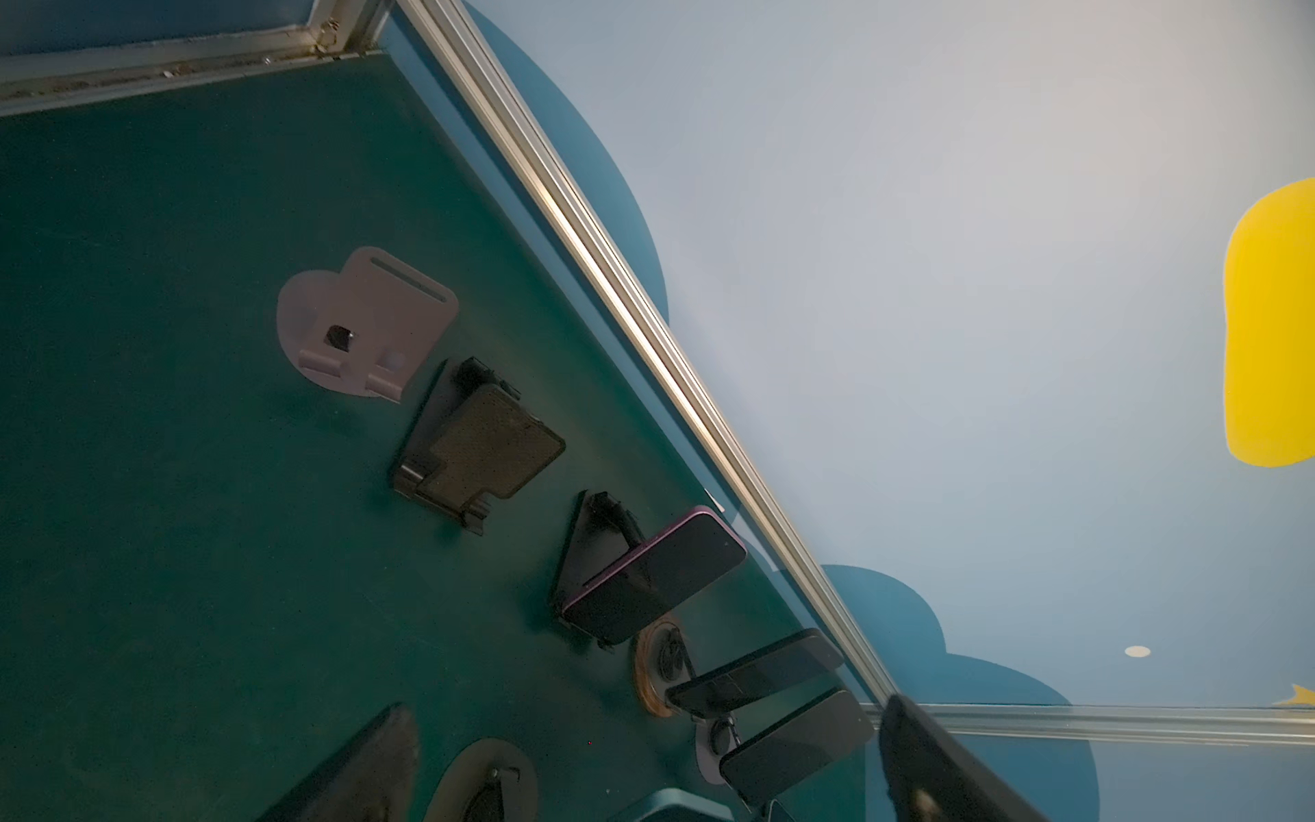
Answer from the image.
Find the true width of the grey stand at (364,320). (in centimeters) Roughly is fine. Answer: About 10 cm across.
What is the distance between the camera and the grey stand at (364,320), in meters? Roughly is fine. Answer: It's about 0.26 m away.
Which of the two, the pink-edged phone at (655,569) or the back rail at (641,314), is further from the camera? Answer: That would be the back rail.
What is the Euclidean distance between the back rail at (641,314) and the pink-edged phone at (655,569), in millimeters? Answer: About 229 mm.
